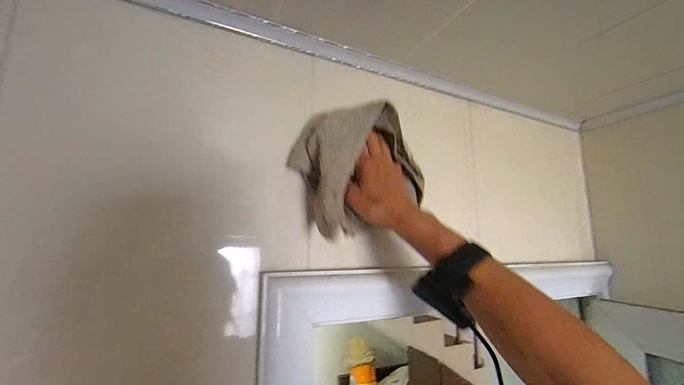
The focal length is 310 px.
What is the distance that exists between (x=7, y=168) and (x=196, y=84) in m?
0.191

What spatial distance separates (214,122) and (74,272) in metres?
0.216

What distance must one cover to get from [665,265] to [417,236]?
1.820ft

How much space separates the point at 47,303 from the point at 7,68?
221 mm

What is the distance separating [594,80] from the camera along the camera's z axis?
65.8 cm

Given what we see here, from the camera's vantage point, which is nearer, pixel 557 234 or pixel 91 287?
pixel 91 287

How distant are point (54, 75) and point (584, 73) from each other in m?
0.910

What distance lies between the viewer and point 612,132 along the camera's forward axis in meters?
0.617

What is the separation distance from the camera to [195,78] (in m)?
0.371

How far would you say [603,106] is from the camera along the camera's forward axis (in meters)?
0.642

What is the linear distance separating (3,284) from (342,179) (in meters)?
0.320

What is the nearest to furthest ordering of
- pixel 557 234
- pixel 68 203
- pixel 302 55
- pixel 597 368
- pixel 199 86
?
pixel 597 368 < pixel 68 203 < pixel 199 86 < pixel 302 55 < pixel 557 234

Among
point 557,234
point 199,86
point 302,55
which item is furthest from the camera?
point 557,234

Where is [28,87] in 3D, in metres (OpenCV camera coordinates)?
(-0.296, -0.099, 0.292)

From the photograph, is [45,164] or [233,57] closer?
[45,164]

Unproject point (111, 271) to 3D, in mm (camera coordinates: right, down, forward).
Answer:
(-251, 85, 337)

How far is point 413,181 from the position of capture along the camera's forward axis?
1.375 ft

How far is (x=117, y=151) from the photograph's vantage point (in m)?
0.343

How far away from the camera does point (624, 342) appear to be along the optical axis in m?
0.553

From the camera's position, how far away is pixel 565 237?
2.207ft

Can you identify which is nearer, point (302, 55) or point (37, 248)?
point (37, 248)

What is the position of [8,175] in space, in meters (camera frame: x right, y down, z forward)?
(-0.301, -0.016, 0.279)

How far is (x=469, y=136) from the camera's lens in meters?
0.552
